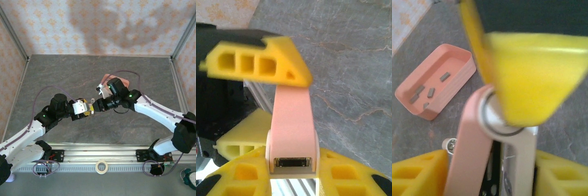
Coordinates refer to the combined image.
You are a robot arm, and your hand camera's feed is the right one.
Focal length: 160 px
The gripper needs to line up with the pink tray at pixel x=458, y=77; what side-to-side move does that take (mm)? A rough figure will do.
57 left
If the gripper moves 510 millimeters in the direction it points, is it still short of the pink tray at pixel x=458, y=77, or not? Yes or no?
no
